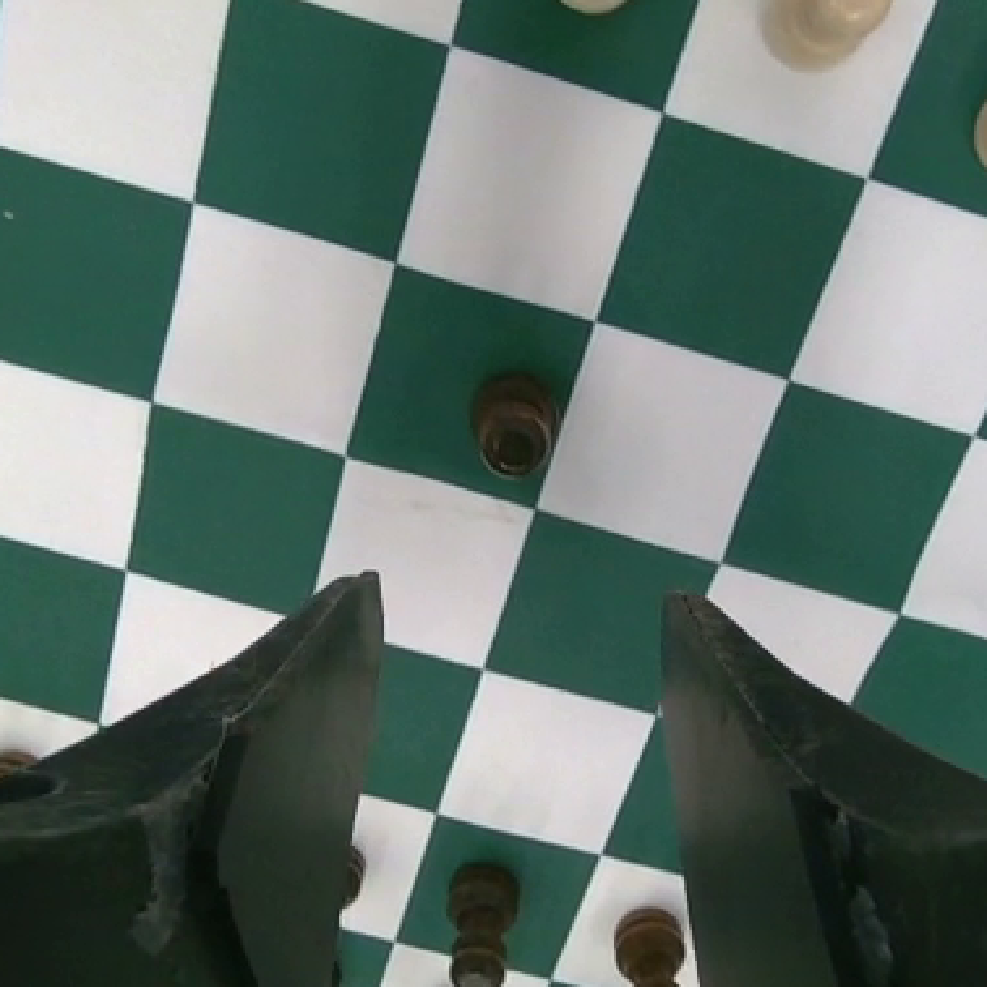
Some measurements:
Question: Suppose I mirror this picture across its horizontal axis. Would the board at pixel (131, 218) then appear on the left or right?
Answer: left

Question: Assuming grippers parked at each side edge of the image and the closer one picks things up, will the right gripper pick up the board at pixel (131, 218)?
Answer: no

